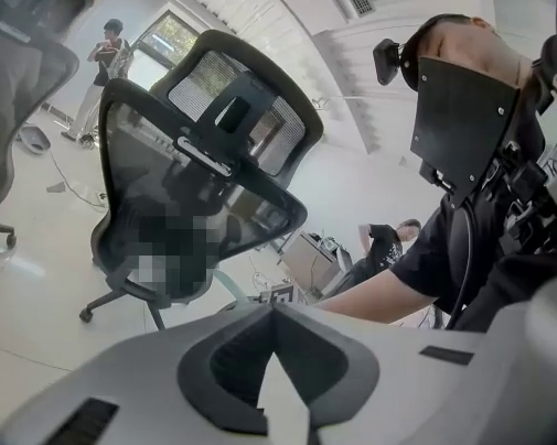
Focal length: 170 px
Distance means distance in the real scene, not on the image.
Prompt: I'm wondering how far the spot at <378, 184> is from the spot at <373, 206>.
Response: ~0.55 m

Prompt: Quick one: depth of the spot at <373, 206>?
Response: ~3.35 m

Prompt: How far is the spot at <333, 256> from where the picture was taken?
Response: ~3.01 m

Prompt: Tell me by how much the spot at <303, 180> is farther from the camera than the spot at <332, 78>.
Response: ~2.64 m

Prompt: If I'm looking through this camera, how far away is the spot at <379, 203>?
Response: ~3.28 m

